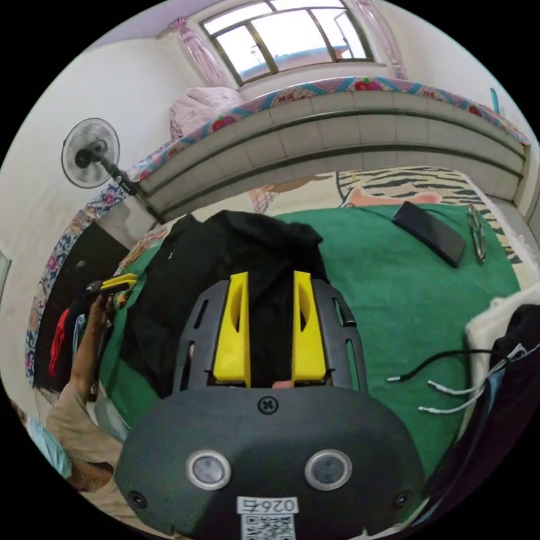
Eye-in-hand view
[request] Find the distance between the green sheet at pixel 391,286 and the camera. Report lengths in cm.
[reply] 30 centimetres
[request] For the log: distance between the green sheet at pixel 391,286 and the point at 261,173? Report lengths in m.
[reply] 1.24 metres
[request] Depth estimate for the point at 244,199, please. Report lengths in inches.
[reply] 30 inches
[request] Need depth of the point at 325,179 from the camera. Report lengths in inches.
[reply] 24 inches
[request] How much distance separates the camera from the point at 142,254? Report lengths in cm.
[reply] 96 centimetres
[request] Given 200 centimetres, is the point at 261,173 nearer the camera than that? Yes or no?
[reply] yes
